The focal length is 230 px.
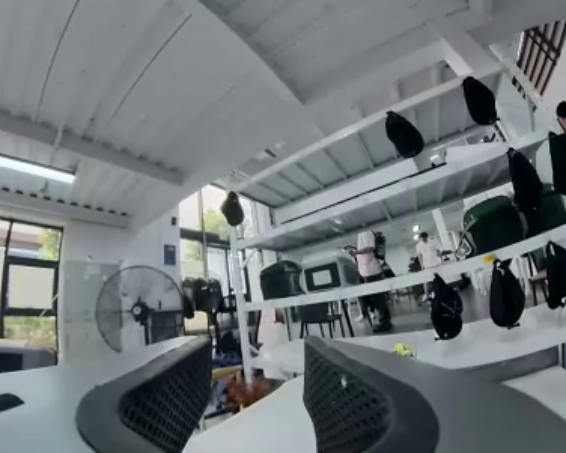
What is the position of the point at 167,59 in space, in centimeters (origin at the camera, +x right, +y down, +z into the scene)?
(-88.4, -136.2, 143.7)

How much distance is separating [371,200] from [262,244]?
75.8 cm

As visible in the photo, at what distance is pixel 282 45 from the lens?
1.599 m

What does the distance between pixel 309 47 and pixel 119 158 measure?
92.89 inches

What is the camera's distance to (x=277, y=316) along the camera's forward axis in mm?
6065

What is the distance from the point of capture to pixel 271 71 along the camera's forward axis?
1.605 m

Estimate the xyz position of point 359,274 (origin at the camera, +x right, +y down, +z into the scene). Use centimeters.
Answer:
(46.0, 28.7, 134.3)

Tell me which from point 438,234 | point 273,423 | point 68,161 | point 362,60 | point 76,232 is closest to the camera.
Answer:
point 273,423

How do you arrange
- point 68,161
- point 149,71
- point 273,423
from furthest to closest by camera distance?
point 68,161, point 149,71, point 273,423

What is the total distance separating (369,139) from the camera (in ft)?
4.391

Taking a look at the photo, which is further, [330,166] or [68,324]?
[68,324]

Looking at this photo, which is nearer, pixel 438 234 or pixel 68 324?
pixel 68 324

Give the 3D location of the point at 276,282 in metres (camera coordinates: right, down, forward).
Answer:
(-0.041, 0.373, 1.497)

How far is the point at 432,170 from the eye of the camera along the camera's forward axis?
3.170 feet

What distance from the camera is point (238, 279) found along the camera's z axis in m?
1.468

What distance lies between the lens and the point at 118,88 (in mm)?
1503

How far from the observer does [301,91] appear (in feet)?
6.827

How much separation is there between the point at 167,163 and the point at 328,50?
7.478ft

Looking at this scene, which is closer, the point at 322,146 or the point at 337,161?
the point at 322,146

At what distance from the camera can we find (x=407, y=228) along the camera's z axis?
531.6 centimetres

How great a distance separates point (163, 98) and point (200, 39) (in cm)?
69.3

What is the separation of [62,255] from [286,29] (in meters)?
4.306

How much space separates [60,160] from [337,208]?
10.692 ft
